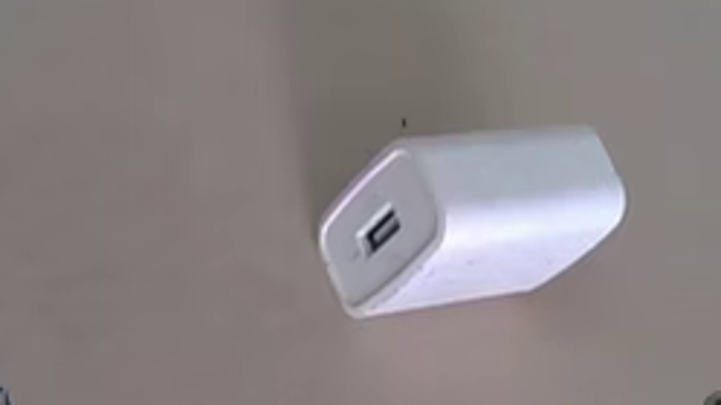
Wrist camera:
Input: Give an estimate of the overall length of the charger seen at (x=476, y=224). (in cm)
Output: 6.1cm
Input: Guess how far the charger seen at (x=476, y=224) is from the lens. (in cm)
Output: 20.7cm
